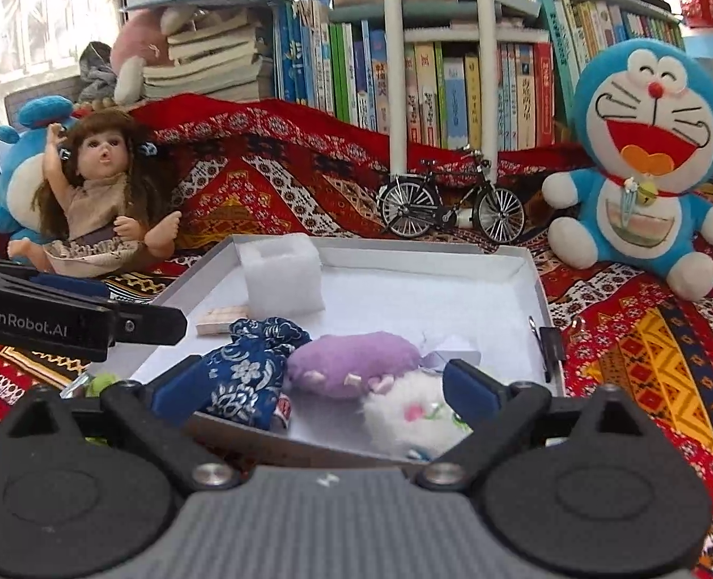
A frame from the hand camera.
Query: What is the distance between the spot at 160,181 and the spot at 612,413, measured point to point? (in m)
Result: 0.510 m
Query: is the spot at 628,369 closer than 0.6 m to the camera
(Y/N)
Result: Y
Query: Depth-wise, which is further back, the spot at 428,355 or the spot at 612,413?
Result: the spot at 428,355
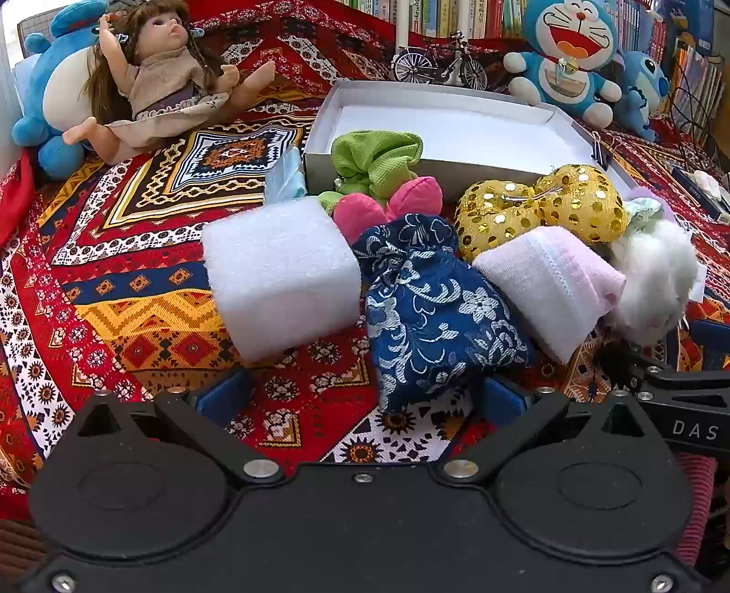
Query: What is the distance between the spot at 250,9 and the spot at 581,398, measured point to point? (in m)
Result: 0.572 m
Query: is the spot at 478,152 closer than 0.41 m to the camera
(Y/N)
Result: Y
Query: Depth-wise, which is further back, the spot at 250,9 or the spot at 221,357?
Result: the spot at 250,9
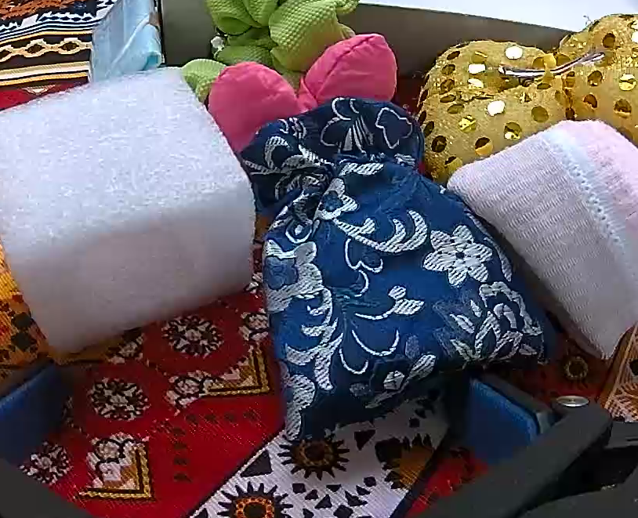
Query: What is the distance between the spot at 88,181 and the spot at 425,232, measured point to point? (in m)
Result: 0.085 m
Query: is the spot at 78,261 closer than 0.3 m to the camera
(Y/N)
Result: Y
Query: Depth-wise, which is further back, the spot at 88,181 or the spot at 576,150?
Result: the spot at 576,150
